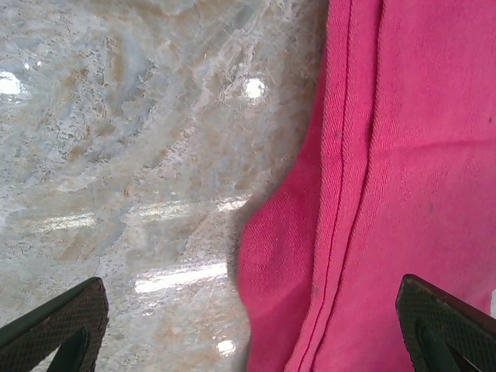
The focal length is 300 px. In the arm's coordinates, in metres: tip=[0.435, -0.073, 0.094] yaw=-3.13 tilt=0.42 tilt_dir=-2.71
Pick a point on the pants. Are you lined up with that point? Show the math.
Pants: at (402, 154)
Going straight down, the gripper lands at: (193, 205)
Error right in the picture ≈ 0.101 m
Error up in the picture ≈ 0.029 m
Picture right, in the arm's axes = (cos(yaw), sin(yaw)) = (cos(-3.13), sin(-3.13)) = (-1.000, -0.012)
Picture up, in the arm's axes = (-sin(yaw), cos(yaw)) = (0.012, -1.000)
Move = error right × picture right + error up × picture up = 0.101 × (-1.000, -0.012) + 0.029 × (0.012, -1.000) = (-0.101, -0.030) m
New position = tip + move = (0.435, -0.073) + (-0.101, -0.030) = (0.334, -0.103) m
Distance to move = √((-0.101)² + (-0.030)²) = 0.105 m
Lined up (within 0.02 m)? 0.105 ≥ 0.02, so no
